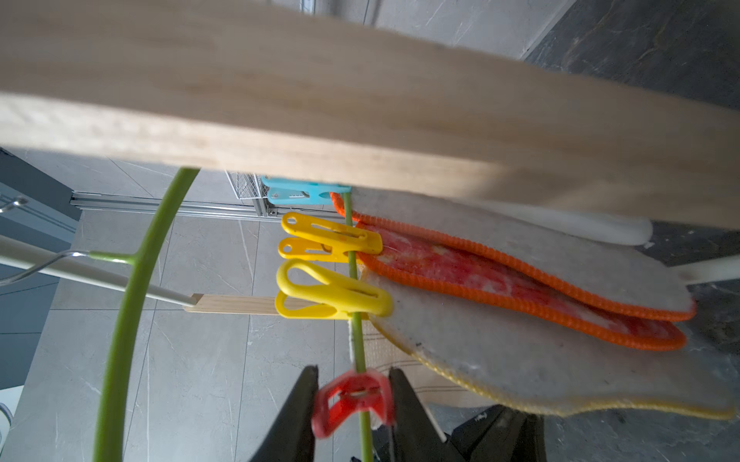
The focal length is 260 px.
Prompt: Relative move from jaws to the red clip (centimetres)?
Response: Estimate: 0.2 cm to the right, 1.2 cm down and 0.4 cm forward.

